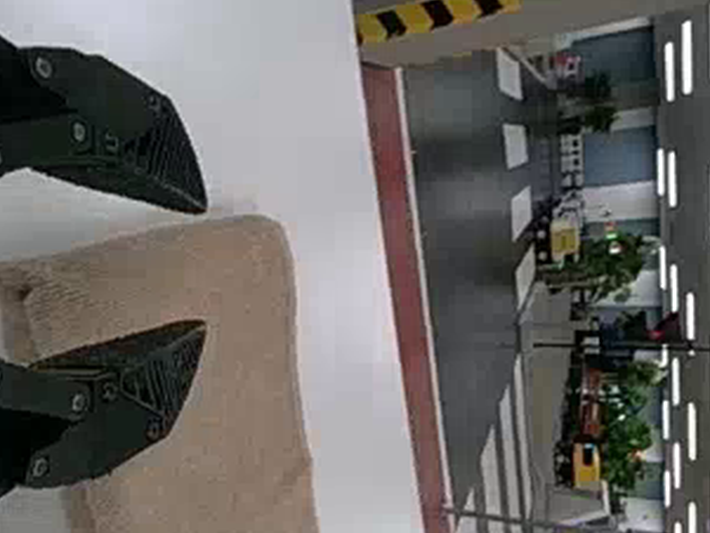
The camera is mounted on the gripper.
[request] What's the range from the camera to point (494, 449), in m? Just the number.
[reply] 4.880
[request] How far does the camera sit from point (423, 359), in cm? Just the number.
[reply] 321.2
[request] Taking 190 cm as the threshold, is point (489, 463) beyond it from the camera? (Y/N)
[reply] Y
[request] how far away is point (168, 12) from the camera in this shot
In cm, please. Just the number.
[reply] 30.7
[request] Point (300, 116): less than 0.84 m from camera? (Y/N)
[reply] Y
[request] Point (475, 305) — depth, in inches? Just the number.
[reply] 176.7
